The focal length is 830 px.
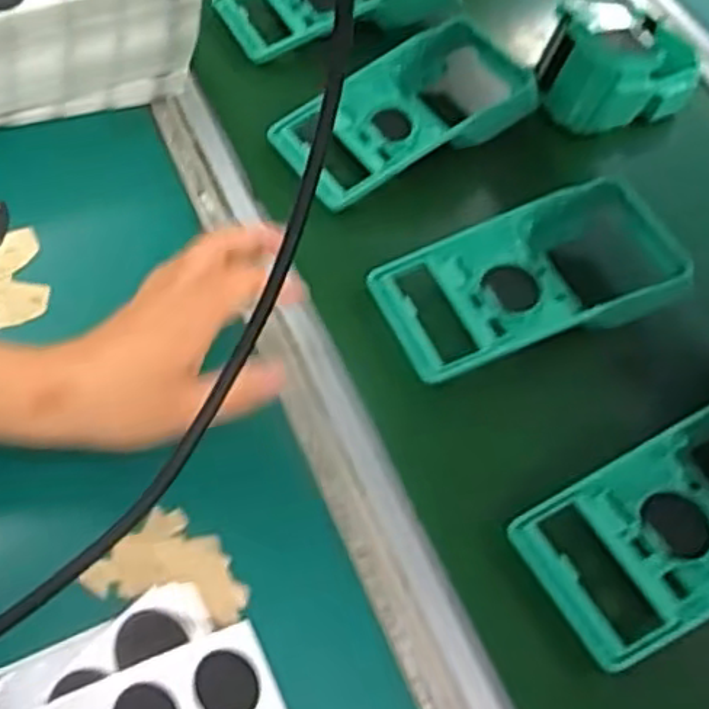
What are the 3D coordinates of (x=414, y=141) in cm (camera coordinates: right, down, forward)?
(3.6, -14.7, 57.8)

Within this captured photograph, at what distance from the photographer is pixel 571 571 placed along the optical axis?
18.20 inches

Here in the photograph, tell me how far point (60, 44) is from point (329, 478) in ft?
1.020

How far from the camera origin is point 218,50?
0.631m

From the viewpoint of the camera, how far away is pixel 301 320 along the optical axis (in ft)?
1.663

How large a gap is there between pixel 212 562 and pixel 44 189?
0.269m

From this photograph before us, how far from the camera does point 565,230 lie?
0.581 metres

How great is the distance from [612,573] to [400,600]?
0.388ft

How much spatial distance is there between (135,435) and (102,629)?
9.1 centimetres

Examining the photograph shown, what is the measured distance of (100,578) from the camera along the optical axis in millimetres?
397

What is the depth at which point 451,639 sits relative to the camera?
44.5 centimetres

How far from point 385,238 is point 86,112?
225 millimetres

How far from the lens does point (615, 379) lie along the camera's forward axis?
1.850 feet

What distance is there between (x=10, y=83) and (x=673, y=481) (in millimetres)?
451

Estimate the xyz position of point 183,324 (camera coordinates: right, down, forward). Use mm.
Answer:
(-83, -15, 382)

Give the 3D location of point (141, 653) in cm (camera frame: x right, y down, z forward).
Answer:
(-9.8, 13.3, 37.0)

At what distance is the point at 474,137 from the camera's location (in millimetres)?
597

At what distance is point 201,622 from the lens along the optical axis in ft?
1.266
